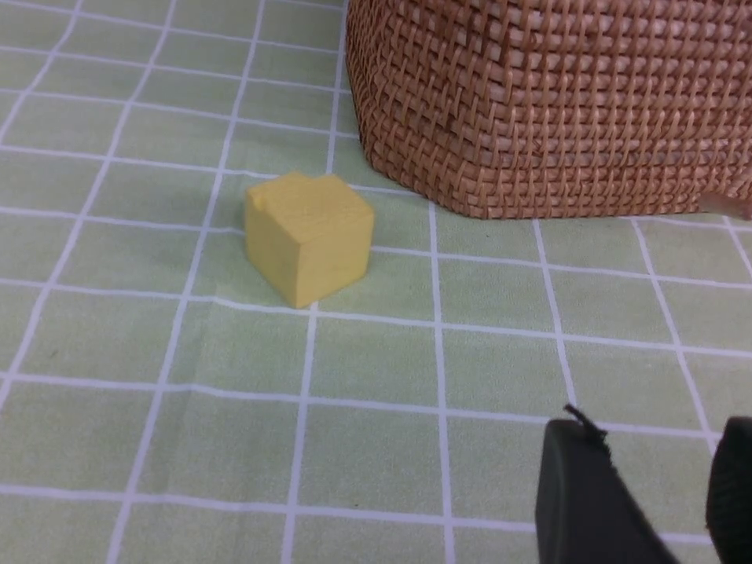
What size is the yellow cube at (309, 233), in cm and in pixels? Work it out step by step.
Physical size ≈ 4.8 cm
Endpoints: (282, 176), (337, 290)
Apparent size = sqrt((337 - 282)^2 + (290 - 176)^2) = 127 px
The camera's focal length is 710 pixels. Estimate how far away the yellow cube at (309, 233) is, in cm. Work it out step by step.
Depth = focal length * physical size / apparent size = 710 * 4.8 / 127 = 26.8 cm
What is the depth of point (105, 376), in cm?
24.1
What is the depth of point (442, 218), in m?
0.33
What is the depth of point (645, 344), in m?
0.29
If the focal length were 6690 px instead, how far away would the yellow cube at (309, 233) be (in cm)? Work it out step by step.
Depth = focal length * physical size / apparent size = 6690 * 4.8 / 127 = 252.9 cm
